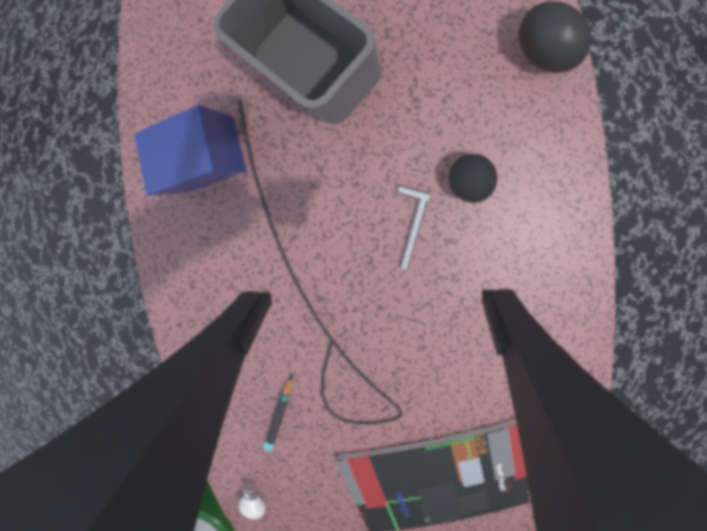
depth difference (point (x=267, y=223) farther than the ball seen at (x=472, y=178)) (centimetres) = 7.3
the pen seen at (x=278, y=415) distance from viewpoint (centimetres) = 40.0
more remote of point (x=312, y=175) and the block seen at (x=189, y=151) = point (x=312, y=175)
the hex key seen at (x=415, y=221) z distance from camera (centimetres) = 34.1
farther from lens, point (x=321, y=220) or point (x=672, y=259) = point (x=672, y=259)
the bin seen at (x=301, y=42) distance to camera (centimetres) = 32.2
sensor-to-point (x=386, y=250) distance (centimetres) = 35.7
